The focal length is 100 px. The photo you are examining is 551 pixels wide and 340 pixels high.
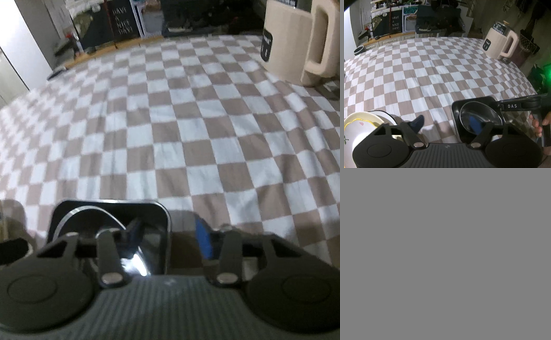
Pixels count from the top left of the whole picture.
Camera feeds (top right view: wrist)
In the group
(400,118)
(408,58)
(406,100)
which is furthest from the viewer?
(408,58)

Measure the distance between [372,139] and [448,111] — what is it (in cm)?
20.1

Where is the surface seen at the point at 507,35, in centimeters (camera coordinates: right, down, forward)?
(28.8, -28.2, 33.1)

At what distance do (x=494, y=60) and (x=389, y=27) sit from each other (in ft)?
6.085

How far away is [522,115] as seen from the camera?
11.01 inches

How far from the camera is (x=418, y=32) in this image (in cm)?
120.9

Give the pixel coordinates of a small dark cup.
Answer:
(358, 49)

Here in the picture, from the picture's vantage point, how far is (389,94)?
231 millimetres

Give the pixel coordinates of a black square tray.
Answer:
(454, 116)

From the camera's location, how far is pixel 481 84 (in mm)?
315

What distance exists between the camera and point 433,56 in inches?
13.76

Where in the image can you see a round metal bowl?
[480, 116]

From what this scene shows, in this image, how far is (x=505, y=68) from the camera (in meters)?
0.426

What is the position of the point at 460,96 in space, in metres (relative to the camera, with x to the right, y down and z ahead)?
(0.038, 0.007, 0.272)

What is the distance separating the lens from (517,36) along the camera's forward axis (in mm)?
293

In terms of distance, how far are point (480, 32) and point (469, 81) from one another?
109.25 inches

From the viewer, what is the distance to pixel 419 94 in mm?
250

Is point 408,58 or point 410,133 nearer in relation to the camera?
point 410,133

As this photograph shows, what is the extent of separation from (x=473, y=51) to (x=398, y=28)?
1716 mm

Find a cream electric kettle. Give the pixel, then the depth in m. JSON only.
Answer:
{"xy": [498, 45], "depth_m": 0.385}

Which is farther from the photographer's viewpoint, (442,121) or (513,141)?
(442,121)
